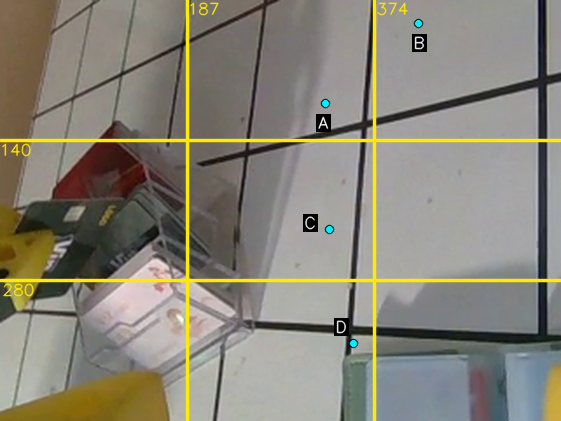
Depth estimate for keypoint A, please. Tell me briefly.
37.0 centimetres or so.
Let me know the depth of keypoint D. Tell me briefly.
I'd say 32.0 centimetres.
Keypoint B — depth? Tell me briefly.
That's 32.5 centimetres.
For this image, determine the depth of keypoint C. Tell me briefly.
Somewhere near 34.8 centimetres.
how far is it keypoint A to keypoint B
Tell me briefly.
roughly 7.0 centimetres
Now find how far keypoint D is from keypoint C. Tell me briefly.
Roughly 5.9 centimetres.
